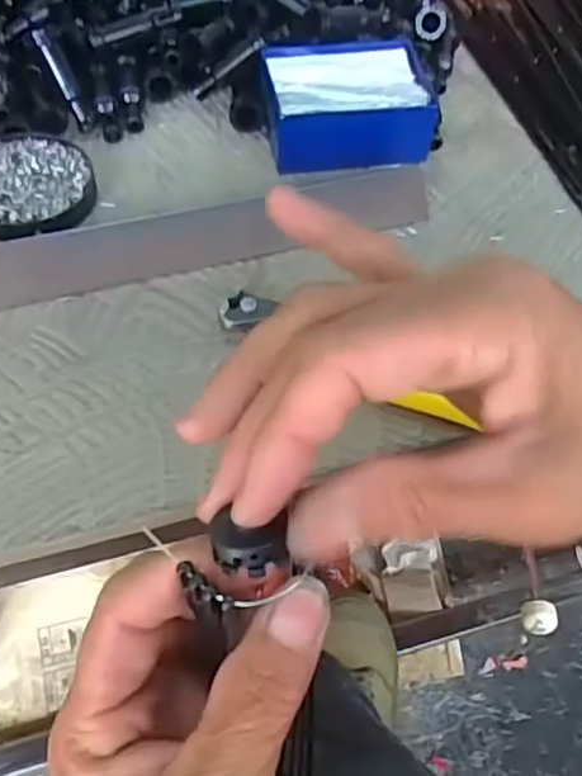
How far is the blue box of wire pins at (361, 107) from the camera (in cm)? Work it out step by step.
Edge pixels: (266, 109), (439, 109)
Real span ~ 11.9 cm
Apparent span = 439 - 266 = 173 px
Focal length ~ 720 px
Distance = focal length * real span / apparent span = 720 * 11.9 / 173 = 49.5 cm
